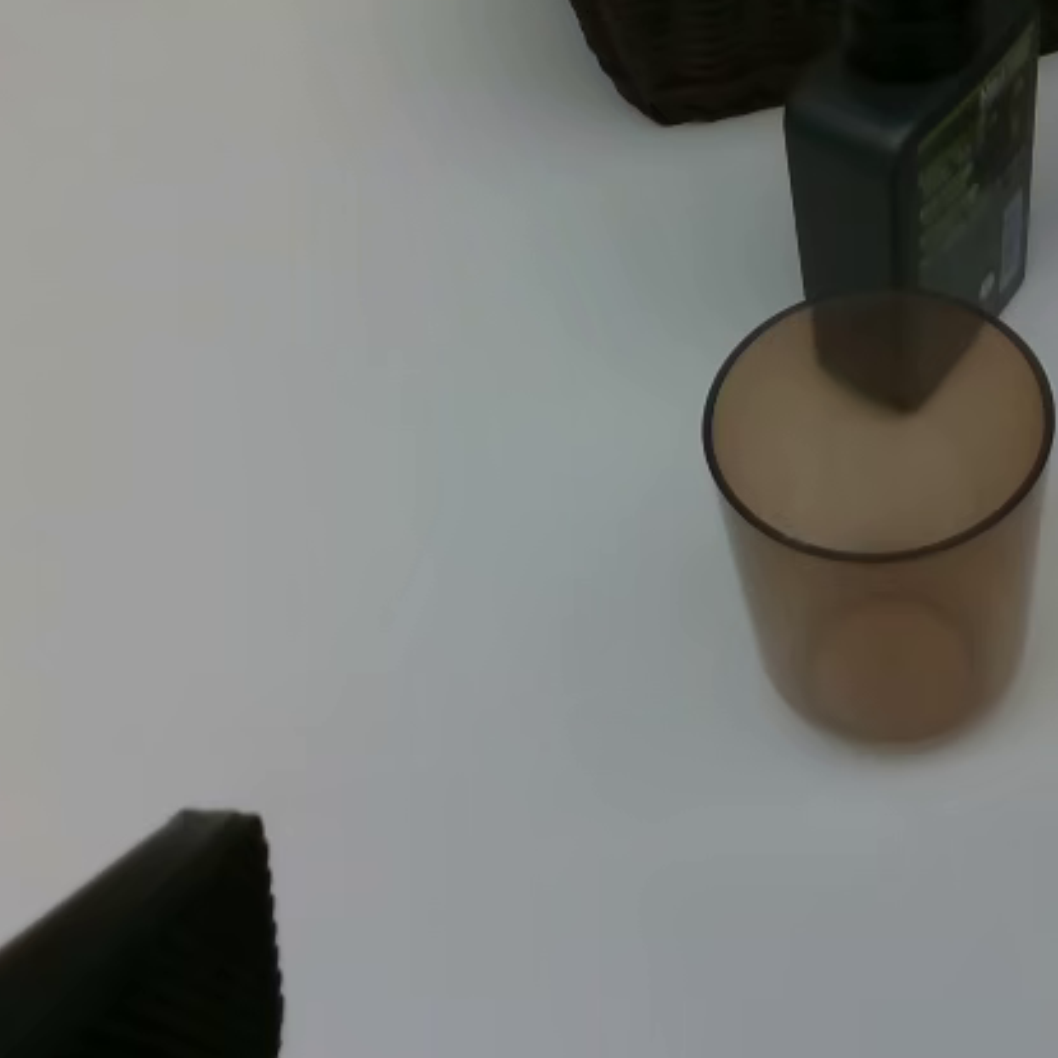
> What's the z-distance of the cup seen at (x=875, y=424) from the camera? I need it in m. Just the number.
0.367
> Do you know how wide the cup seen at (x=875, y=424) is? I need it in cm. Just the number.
6.7
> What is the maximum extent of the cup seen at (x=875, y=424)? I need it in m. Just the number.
0.105
